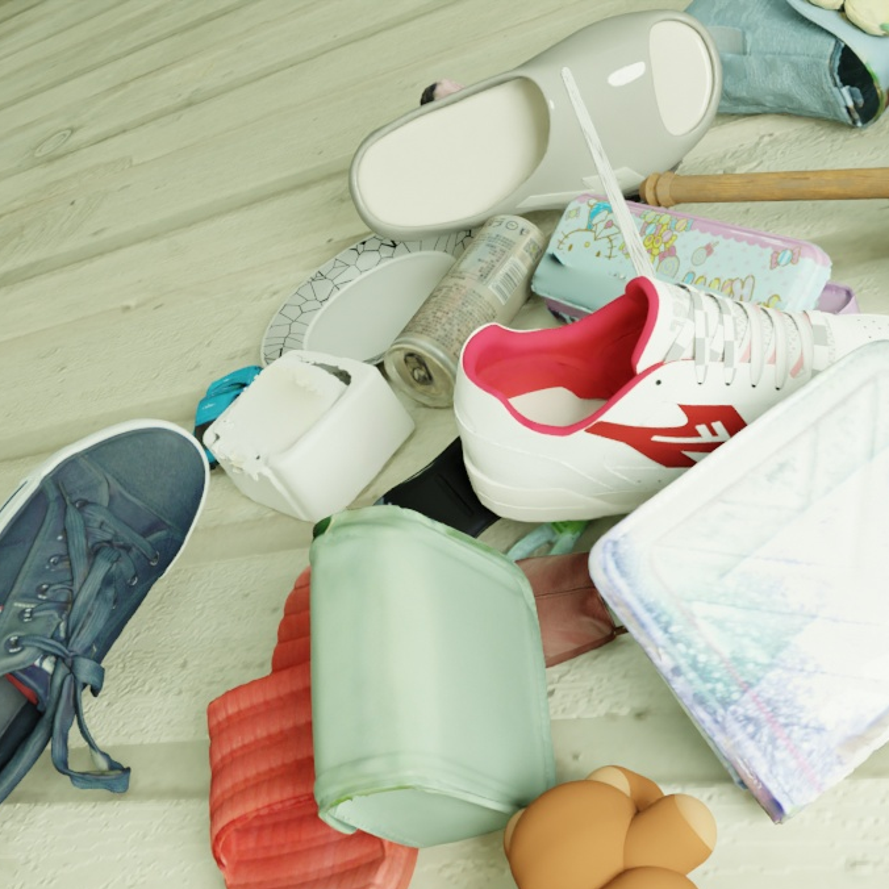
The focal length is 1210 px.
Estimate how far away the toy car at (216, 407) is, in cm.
85.7
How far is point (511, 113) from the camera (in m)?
0.754
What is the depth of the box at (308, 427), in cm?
75.2
